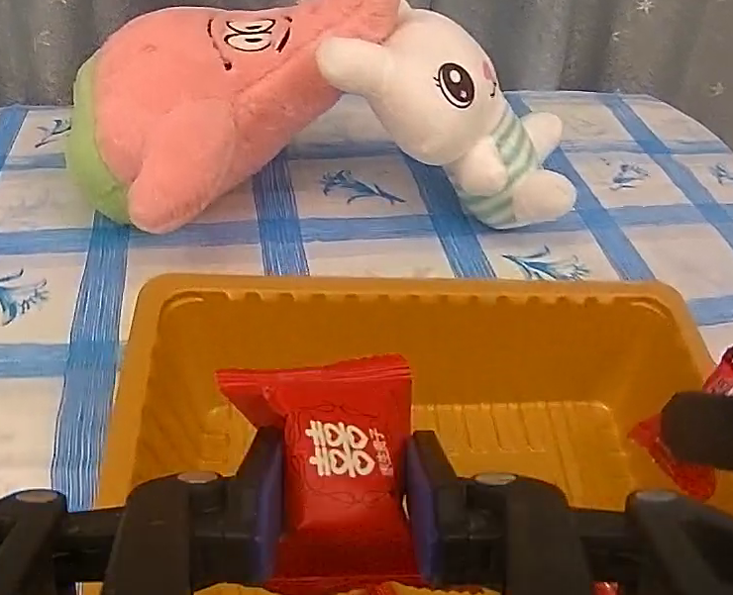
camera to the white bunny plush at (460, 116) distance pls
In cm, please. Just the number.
43.4
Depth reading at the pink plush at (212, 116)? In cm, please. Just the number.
42.0
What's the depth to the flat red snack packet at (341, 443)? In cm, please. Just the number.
14.3
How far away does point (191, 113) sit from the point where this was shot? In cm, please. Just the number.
41.6
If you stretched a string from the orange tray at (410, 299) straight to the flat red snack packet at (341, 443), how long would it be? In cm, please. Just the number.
20.6
